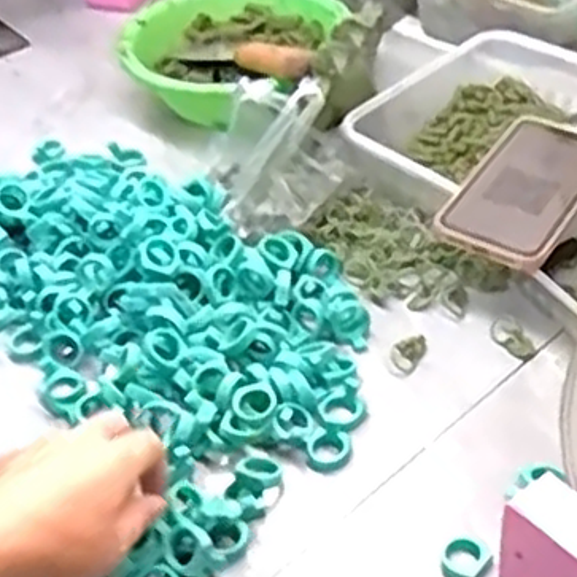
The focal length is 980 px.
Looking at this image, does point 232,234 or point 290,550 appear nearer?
point 290,550

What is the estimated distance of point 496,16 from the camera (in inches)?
36.74

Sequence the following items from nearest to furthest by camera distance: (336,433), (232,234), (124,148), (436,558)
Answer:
(436,558) → (336,433) → (232,234) → (124,148)

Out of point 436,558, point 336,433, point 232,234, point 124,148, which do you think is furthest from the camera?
point 124,148

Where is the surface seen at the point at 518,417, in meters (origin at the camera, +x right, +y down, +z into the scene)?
(0.144, 0.080, 0.602)

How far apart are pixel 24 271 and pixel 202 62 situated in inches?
11.58

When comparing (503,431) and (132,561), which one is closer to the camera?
(132,561)

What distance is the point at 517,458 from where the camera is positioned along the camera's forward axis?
577mm

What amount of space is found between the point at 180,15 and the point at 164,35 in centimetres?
2.6

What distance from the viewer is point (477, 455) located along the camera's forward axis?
58.2 centimetres

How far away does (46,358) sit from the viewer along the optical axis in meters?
0.67

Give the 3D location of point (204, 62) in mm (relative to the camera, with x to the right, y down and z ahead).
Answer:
(-75, -202, 922)

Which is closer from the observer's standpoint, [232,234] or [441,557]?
[441,557]

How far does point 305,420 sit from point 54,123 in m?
0.47

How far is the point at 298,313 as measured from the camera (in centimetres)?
67.6

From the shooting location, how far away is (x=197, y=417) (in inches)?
23.33

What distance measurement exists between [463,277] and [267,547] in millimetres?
262

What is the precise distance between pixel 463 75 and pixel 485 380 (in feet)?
1.17

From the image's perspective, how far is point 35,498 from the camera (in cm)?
43.2

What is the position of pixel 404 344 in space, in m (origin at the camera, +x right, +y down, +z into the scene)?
(0.077, 0.037, 0.648)

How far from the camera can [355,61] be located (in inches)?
31.52

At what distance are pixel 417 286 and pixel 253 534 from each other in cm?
23.3

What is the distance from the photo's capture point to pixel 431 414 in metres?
0.61
